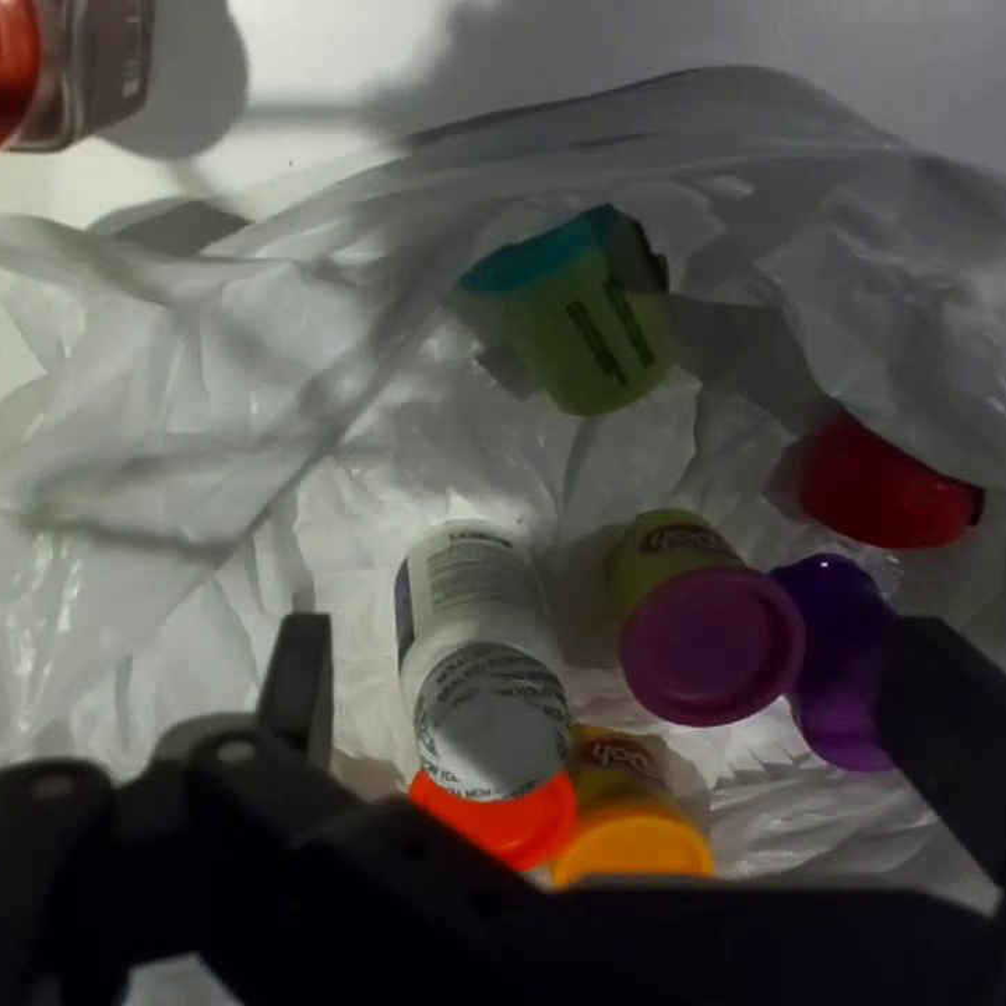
**Question:** Width across the white pill bottle @ (x=484, y=693), please.
(a) 6.4 centimeters
(b) 9.6 centimeters
(c) 4.3 centimeters
(d) 2.8 centimeters
**Answer:** (c) 4.3 centimeters

**Question:** Report the depth value at the teal lid @ (x=527, y=260).
(a) 24.3 centimeters
(b) 12.0 centimeters
**Answer:** (a) 24.3 centimeters

